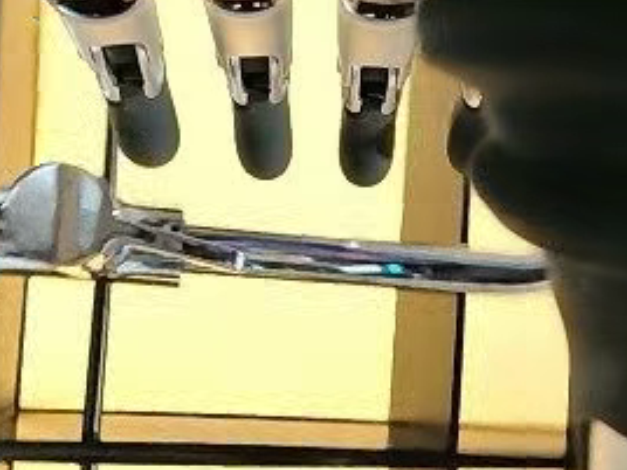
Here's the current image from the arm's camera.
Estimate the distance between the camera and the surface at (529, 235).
7.0 cm.
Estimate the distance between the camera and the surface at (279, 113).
19.3 cm.
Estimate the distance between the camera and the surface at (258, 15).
15.9 cm.
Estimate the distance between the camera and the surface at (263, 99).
18.7 cm.
